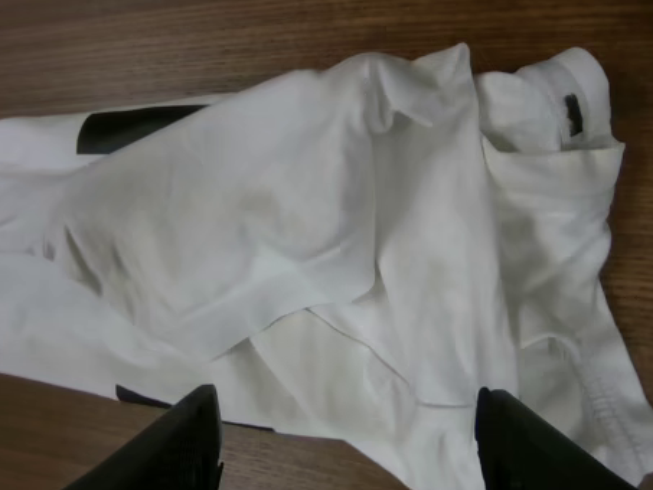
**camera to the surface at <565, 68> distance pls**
That's 5.8 in.

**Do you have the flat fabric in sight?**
Yes

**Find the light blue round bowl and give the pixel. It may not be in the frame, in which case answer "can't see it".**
can't see it

